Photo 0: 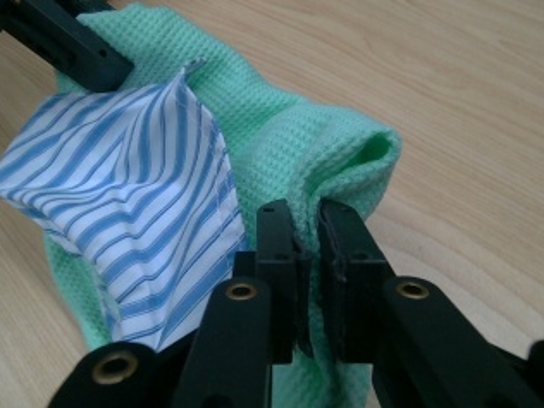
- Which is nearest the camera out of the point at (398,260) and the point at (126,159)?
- The point at (126,159)
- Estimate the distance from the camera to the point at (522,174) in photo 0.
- 195 millimeters
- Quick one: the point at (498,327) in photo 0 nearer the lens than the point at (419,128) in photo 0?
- Yes
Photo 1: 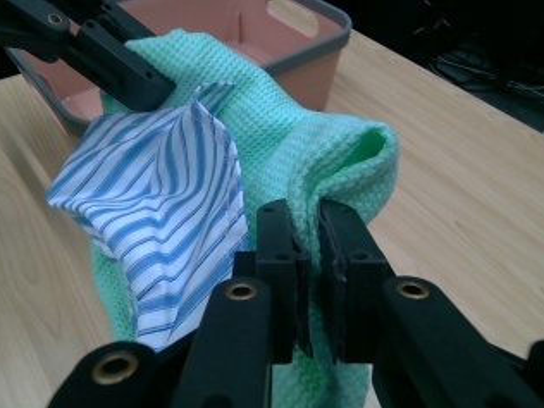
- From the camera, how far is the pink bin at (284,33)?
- 416 millimeters
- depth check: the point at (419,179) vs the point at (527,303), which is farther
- The point at (419,179)
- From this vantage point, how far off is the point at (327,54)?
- 334 millimeters
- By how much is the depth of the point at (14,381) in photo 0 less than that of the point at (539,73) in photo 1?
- 1552 millimeters
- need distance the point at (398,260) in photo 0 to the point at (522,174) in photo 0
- 88 millimeters
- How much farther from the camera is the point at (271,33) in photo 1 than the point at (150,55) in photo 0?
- 290 millimeters
